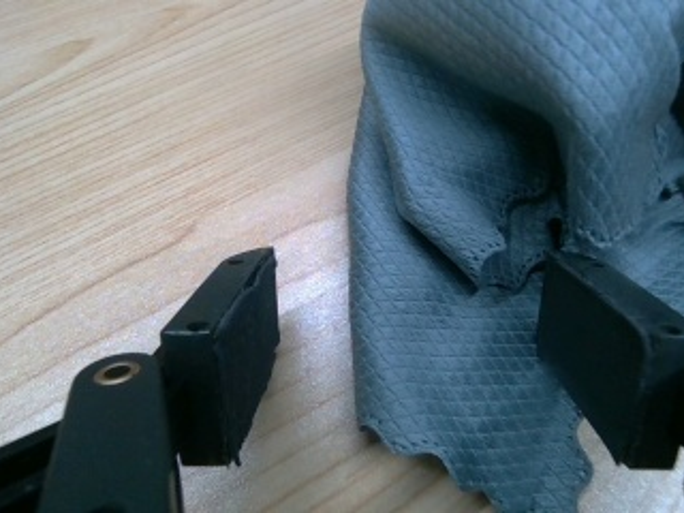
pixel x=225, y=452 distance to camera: 2.7 in
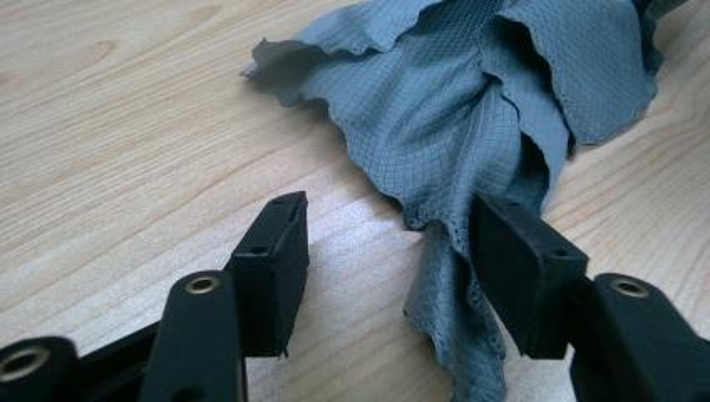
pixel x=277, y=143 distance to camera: 5.2 in
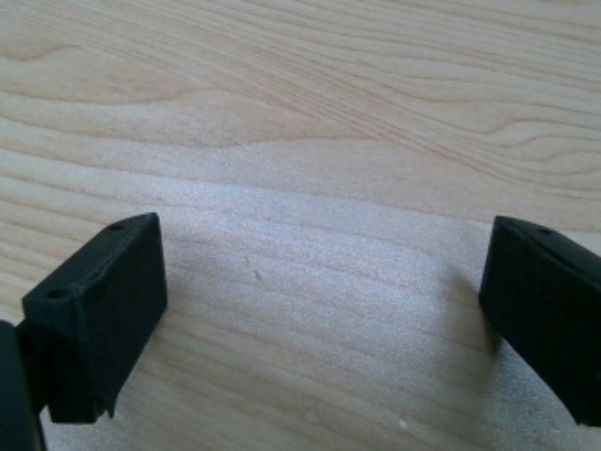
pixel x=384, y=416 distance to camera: 3.6 in
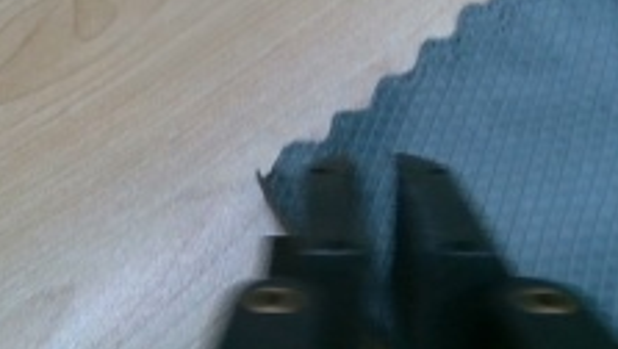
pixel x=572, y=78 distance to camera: 4.6 in
